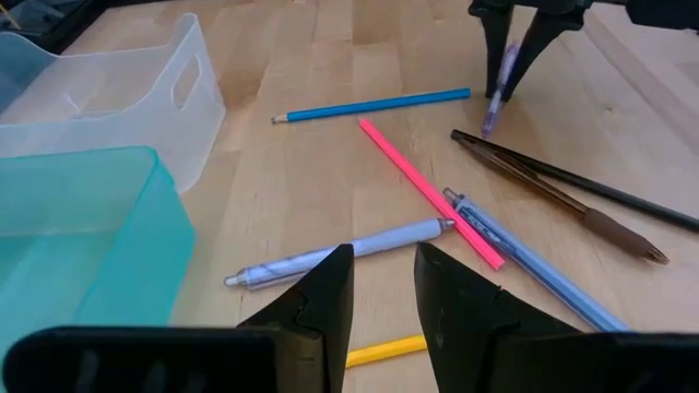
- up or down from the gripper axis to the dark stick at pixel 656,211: down
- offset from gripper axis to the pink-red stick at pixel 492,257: right by 2.7 inches, down by 1.7 inches
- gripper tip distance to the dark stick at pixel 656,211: 7.8 inches
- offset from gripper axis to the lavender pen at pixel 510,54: right by 4.4 inches, up by 2.7 inches
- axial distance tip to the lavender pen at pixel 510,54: 7.8 inches
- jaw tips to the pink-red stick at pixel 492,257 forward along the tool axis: 3.2 inches
